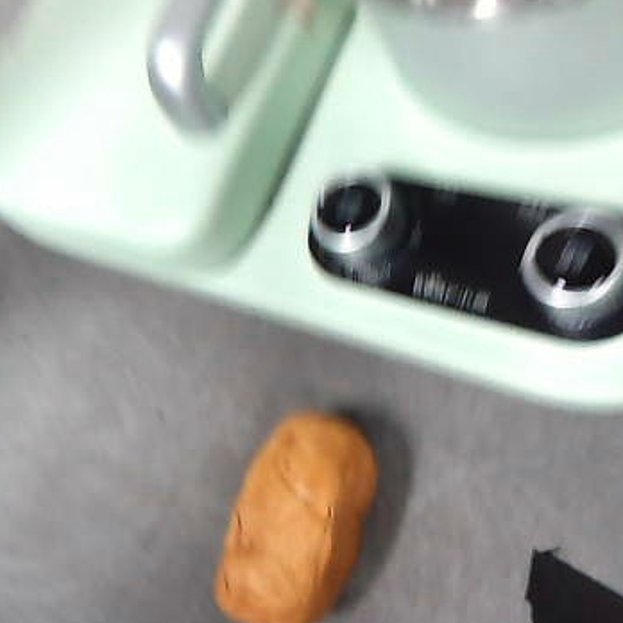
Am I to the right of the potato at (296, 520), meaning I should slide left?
No.
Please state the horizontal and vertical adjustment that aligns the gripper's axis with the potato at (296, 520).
Right 0.017m and down 0.090m.
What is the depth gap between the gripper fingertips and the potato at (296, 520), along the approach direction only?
0.172m.
